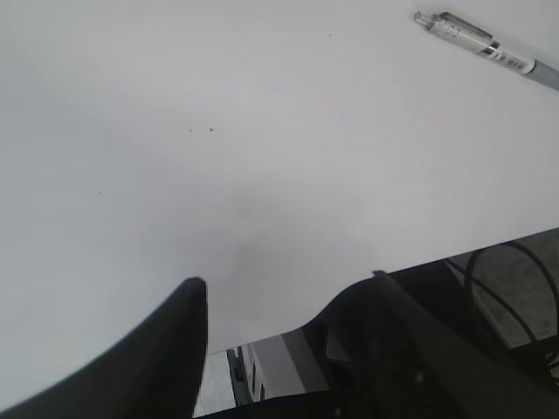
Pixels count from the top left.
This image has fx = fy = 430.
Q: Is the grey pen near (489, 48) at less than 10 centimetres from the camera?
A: no
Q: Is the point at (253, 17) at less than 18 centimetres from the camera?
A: no
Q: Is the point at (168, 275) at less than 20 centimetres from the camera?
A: no
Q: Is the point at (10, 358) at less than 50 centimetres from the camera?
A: yes
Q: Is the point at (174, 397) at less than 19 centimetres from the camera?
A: yes
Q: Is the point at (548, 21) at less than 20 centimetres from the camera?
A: no
